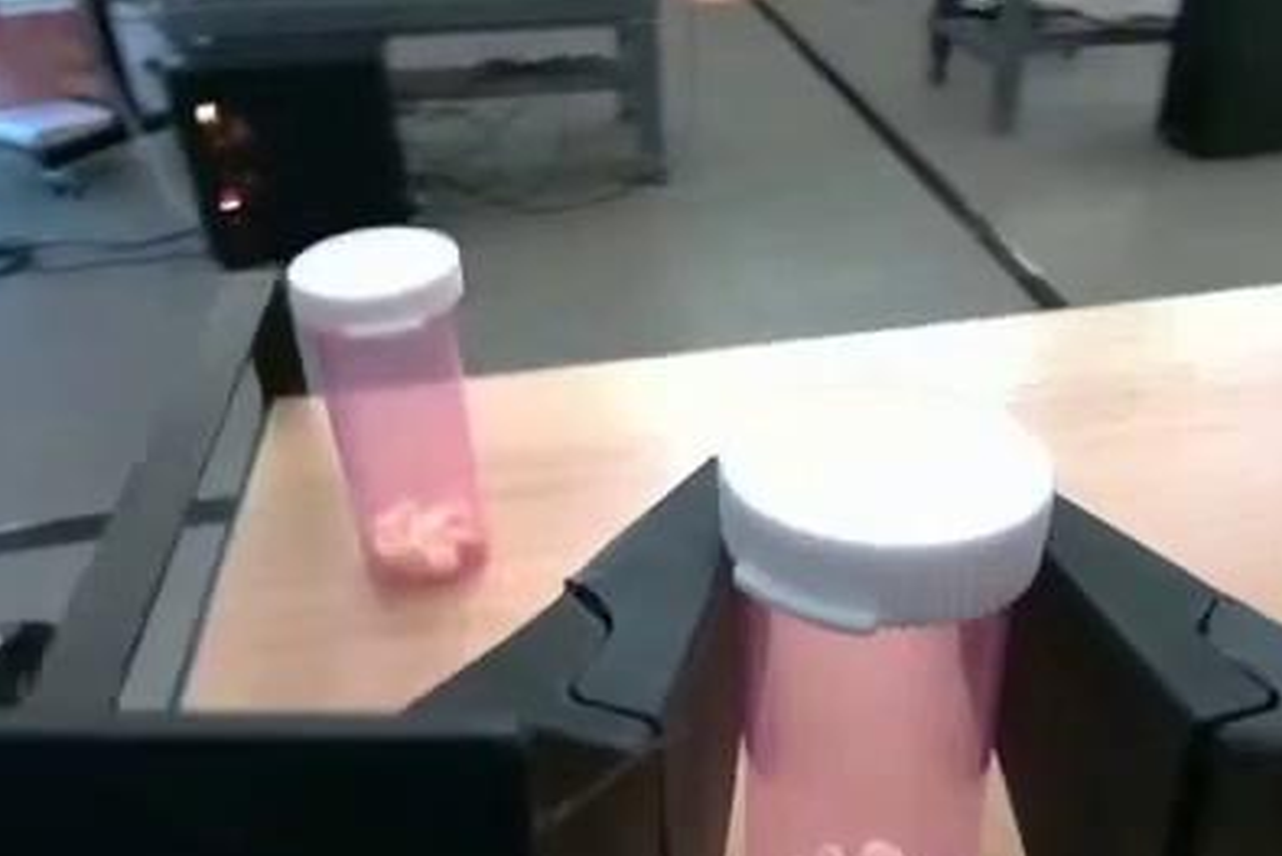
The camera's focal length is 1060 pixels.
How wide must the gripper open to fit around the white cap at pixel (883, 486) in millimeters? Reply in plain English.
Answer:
It measures about 25 millimetres.
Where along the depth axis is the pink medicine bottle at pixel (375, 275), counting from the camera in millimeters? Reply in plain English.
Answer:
About 159 millimetres.
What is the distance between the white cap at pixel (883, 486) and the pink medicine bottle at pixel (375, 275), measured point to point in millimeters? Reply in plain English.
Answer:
Close to 105 millimetres.
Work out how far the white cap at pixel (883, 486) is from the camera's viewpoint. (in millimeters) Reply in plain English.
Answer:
Maybe 82 millimetres.
